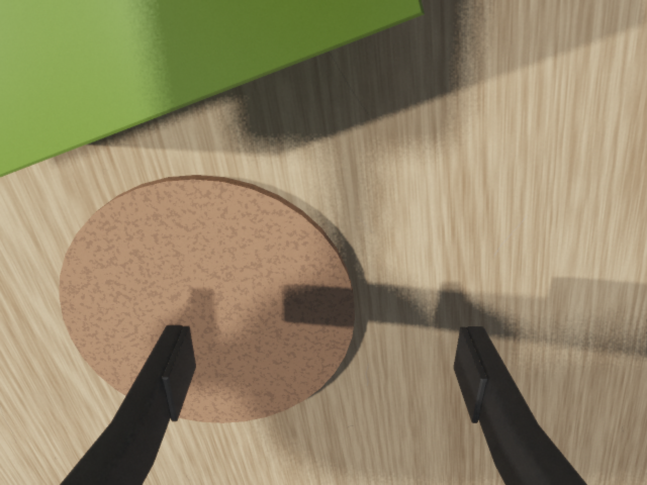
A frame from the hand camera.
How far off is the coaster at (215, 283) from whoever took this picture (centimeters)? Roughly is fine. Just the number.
14
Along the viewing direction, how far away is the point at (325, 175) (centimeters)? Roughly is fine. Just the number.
13
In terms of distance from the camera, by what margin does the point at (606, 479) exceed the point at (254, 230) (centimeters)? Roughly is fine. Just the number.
6
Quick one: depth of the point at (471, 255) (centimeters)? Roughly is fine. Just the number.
14
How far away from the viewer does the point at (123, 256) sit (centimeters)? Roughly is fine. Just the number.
14
